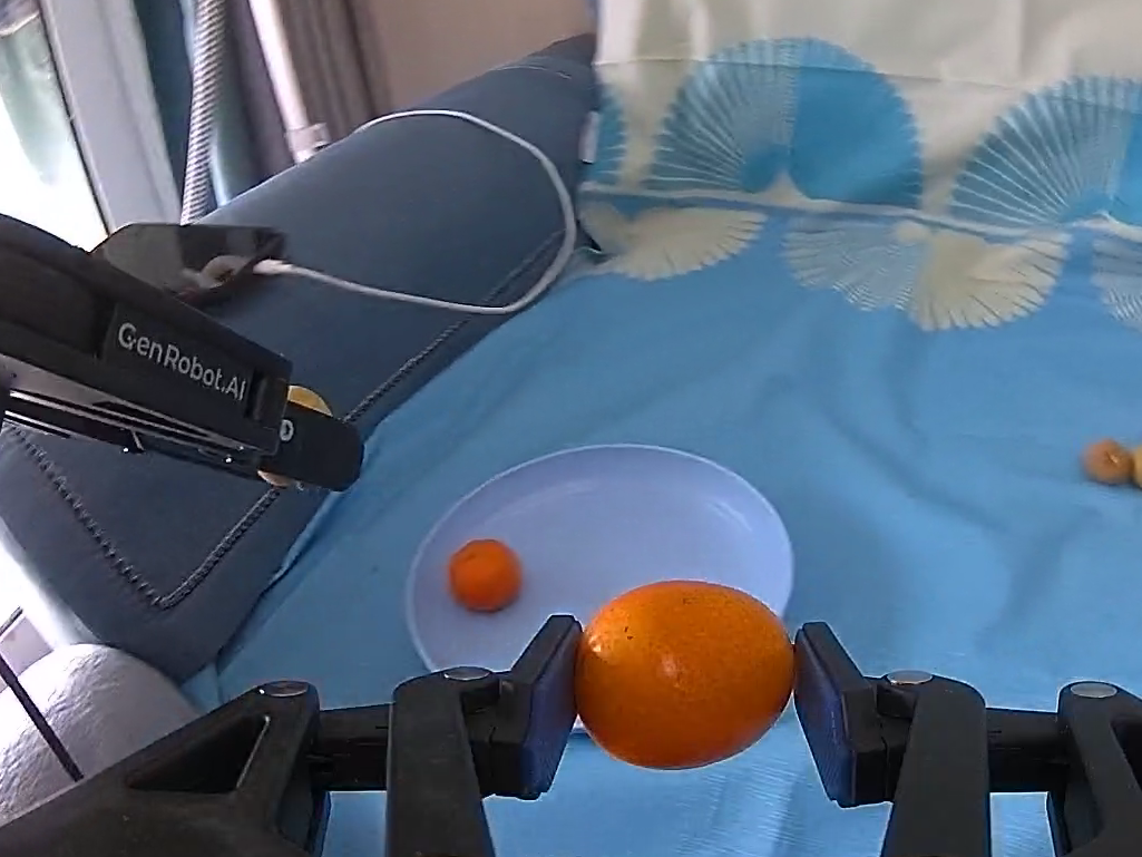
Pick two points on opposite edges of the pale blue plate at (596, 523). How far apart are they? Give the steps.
True size ≈ 19.4 cm
Edge pixels: (408, 584), (776, 510)
Size in the image = √((776 − 408)² + (584 − 510)²) = 375 px
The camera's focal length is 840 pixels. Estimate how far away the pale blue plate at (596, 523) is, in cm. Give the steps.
Distance from the camera = focal length × true size / size in the image = 840 × 19.4 / 375 = 43.5 cm
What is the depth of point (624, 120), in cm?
73.1
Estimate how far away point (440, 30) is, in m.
1.000
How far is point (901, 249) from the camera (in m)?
0.657
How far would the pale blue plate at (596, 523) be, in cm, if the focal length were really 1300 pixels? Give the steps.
Distance from the camera = focal length × true size / size in the image = 1300 × 19.4 / 375 = 67.3 cm
